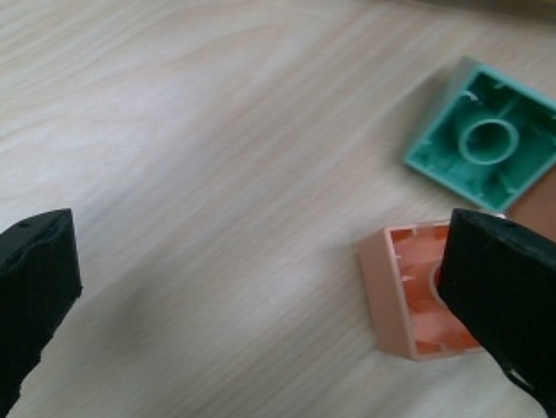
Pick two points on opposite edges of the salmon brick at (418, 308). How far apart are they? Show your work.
Actual span ≈ 3.0 cm
Opposite edges: (397, 226), (431, 359)
Span in the image = √((431 − 397)² + (359 − 226)²) = 137 px
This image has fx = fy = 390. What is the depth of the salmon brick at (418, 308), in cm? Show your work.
Distance = focal length × actual span ÷ span in the image = 390 × 3.0 ÷ 137 = 8.5 cm
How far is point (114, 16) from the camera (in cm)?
13.9
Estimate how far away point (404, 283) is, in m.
0.093
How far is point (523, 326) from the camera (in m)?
0.070
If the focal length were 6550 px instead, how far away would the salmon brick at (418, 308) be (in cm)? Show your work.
Distance = focal length × actual span ÷ span in the image = 6550 × 3.0 ÷ 137 = 143.4 cm
